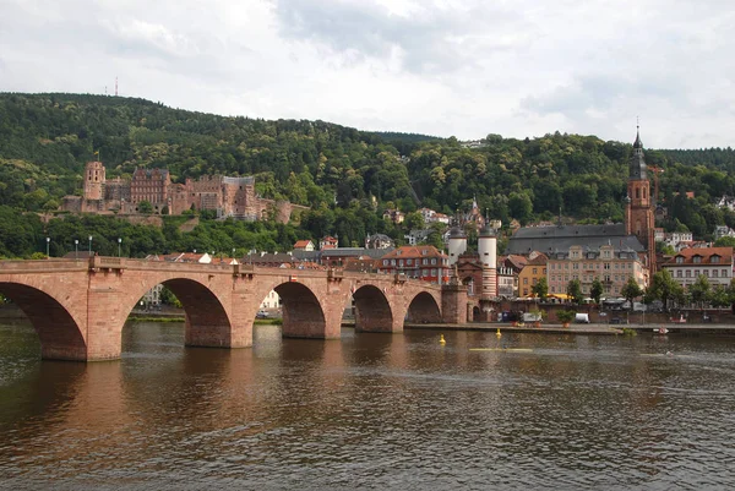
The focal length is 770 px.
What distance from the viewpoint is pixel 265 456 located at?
2653 cm

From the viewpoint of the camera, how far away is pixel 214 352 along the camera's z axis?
54.9 m

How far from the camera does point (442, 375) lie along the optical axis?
155 ft

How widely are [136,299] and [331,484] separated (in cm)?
2632

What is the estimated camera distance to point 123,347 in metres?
59.3

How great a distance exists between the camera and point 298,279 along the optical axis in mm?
62969

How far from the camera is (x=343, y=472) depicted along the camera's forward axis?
81.8 ft

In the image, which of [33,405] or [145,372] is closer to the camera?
[33,405]

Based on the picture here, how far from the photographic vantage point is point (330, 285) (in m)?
68.2

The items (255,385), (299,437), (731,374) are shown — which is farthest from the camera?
(731,374)

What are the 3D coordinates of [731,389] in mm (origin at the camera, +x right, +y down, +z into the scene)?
(19685, 7808, 41812)

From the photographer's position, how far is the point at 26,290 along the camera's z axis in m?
40.3

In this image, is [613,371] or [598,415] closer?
[598,415]

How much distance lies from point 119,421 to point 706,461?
22.2 meters

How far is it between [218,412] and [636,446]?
1720 cm

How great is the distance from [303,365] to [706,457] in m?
28.0

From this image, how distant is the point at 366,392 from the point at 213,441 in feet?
41.9

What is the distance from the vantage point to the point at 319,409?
3478 cm

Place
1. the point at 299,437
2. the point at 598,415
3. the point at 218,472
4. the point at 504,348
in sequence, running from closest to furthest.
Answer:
the point at 218,472, the point at 299,437, the point at 598,415, the point at 504,348

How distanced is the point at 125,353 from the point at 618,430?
116 feet

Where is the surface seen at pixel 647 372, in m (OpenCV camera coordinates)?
(17.72, 8.06, 49.00)

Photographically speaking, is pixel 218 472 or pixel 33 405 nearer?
pixel 218 472

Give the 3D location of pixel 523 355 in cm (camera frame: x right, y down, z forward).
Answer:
(1200, 847, 5947)
